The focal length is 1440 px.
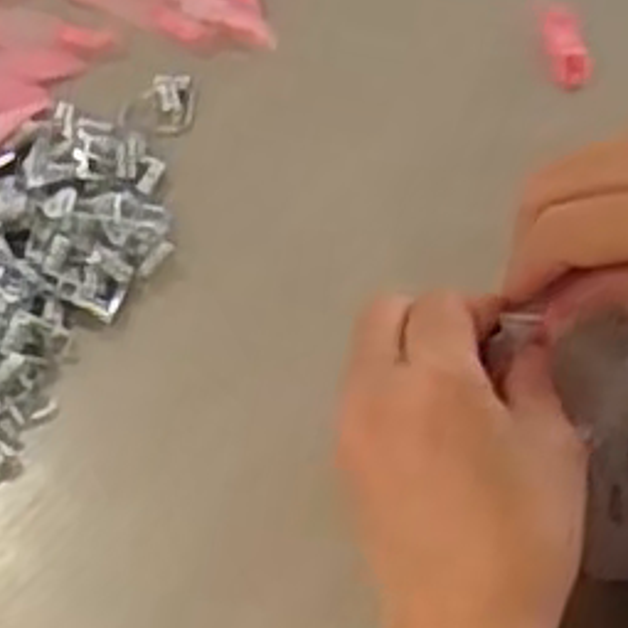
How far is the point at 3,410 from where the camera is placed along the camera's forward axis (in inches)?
18.42

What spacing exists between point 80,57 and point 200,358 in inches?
5.41

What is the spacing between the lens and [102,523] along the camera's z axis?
45.4 cm

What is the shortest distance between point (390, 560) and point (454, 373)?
0.178 feet

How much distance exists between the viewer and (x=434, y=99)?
53.4 centimetres

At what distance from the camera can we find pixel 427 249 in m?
0.514

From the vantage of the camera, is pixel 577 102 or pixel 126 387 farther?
pixel 577 102

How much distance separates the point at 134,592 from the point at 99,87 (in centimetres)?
19.4

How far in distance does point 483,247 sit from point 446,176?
0.099ft

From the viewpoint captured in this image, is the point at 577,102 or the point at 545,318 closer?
the point at 545,318

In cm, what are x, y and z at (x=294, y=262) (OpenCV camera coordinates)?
(-0.7, -1.8, 50.9)

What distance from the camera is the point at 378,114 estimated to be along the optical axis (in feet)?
1.746

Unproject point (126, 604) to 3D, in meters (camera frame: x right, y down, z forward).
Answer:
(-0.058, 0.090, 0.442)

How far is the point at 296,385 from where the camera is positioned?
1.592ft

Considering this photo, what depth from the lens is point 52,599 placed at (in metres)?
0.440

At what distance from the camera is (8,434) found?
0.465 m

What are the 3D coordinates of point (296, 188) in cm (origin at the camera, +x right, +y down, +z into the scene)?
(-0.6, -4.5, 52.3)

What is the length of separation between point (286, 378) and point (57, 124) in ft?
0.412

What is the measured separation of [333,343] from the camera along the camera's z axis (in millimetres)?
492

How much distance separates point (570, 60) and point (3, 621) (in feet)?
0.911

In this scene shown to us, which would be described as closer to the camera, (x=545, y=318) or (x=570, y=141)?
(x=545, y=318)
